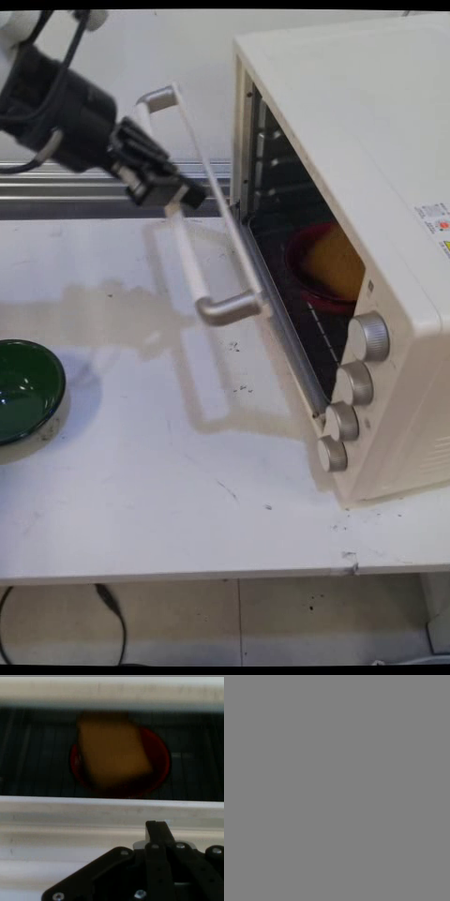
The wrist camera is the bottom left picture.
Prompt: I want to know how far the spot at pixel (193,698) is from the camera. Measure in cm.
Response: 22.0 centimeters, roughly.

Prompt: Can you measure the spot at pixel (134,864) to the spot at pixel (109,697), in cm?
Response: ~13.9 centimeters

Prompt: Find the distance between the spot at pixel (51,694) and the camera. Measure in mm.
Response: That's 219 millimeters.

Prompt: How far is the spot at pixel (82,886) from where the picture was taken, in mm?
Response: Estimated at 108 millimeters.

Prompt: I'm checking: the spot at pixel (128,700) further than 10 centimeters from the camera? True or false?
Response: True

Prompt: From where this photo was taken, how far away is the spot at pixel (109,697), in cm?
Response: Approximately 22.0 centimeters.

